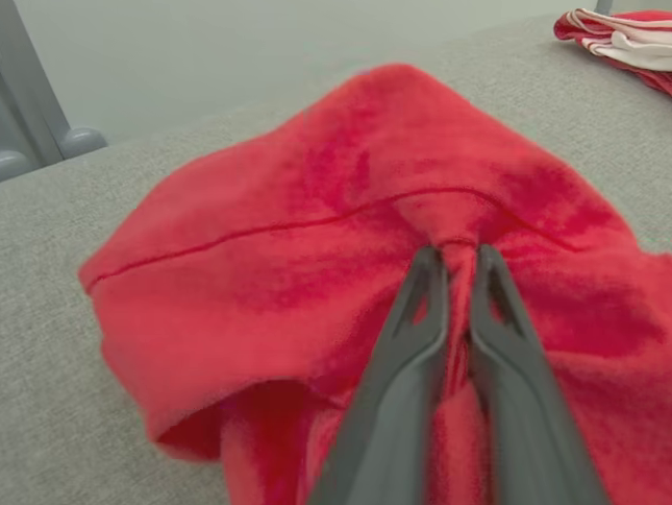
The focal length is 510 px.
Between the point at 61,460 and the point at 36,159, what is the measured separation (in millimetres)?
485

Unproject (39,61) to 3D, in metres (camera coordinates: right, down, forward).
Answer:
(-0.279, -0.183, 0.528)

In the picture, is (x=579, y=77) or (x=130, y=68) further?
(x=130, y=68)

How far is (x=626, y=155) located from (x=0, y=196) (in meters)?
0.360

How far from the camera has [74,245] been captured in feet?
0.847

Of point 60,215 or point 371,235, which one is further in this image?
point 60,215

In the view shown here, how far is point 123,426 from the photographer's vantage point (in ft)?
0.611

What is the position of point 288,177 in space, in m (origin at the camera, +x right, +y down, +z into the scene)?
(-0.012, -0.020, 0.142)

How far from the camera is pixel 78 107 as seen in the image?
0.571 metres

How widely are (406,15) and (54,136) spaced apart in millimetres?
461

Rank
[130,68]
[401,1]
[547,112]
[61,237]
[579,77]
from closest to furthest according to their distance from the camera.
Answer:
[61,237] → [547,112] → [579,77] → [130,68] → [401,1]

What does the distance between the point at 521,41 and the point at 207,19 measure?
0.341m

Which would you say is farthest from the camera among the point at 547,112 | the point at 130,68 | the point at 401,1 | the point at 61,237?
the point at 401,1

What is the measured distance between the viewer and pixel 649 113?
337mm

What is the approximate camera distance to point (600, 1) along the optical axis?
0.900 m

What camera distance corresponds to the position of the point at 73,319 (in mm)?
224

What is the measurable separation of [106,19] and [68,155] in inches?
5.95

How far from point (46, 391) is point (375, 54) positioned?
62.8 cm

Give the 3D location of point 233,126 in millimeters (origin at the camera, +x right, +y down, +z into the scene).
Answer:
(-62, -79, 332)

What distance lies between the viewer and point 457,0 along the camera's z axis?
73.5 cm

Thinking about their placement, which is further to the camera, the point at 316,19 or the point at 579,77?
the point at 316,19

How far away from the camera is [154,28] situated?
1.835 feet

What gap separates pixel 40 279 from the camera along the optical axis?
0.243 m
